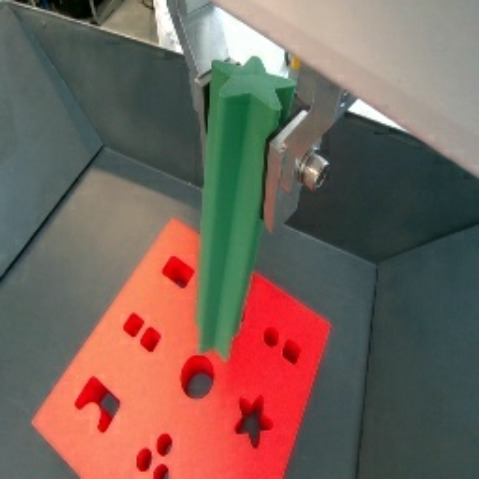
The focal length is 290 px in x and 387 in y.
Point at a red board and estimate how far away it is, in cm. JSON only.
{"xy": [139, 399], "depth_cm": 29.7}
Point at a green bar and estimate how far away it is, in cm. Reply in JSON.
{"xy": [247, 103], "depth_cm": 12.2}
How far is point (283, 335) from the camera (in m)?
0.33
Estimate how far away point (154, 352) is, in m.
0.32
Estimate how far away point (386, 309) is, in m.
0.39
